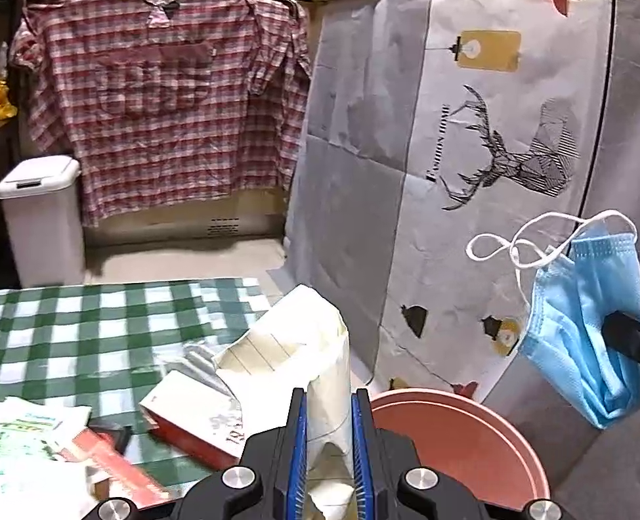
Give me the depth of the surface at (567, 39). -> about 35.7 centimetres
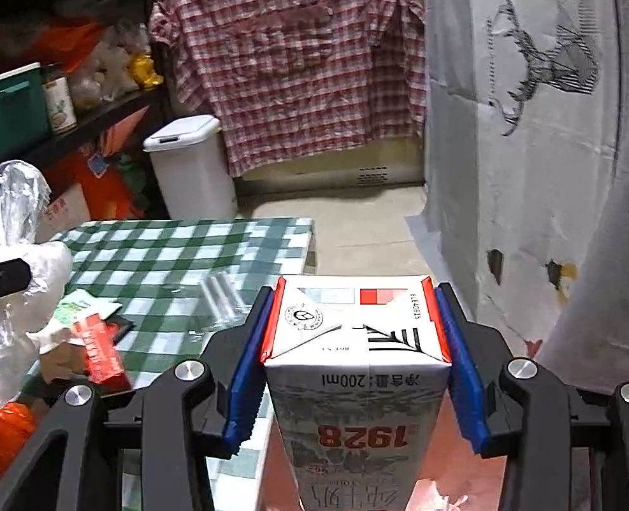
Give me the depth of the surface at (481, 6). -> about 41.1 centimetres
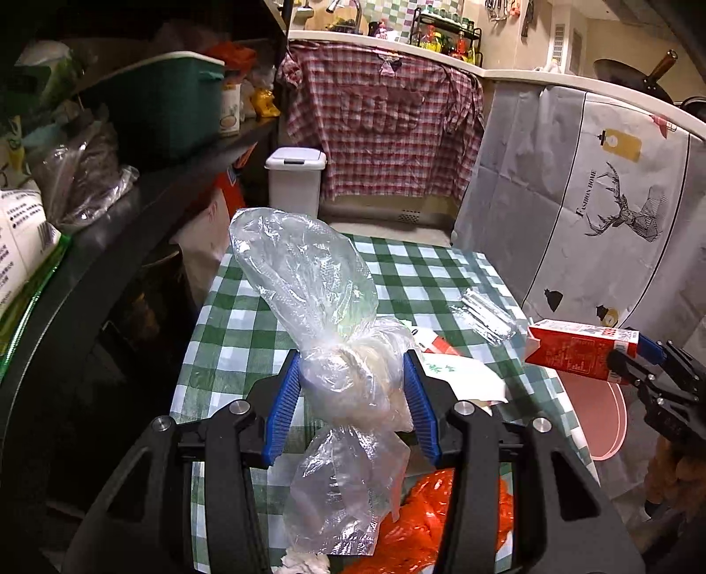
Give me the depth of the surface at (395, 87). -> about 81.4 centimetres
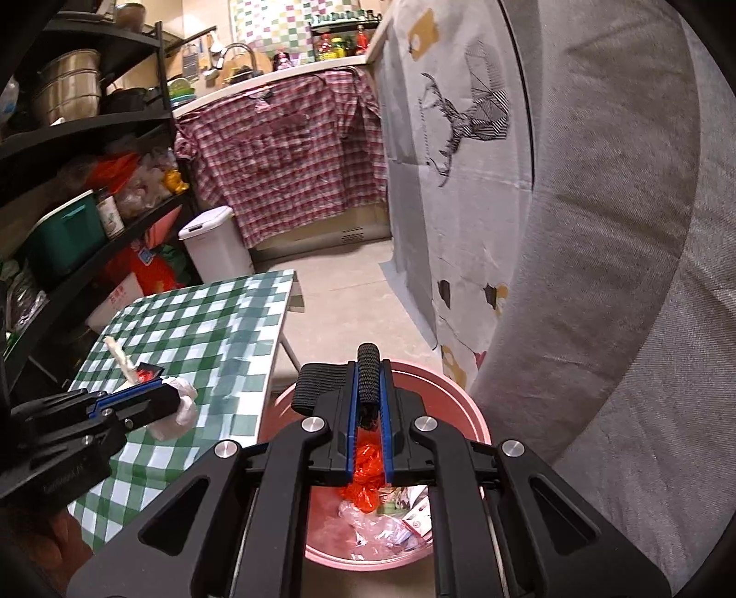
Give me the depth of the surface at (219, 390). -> about 28.9 centimetres
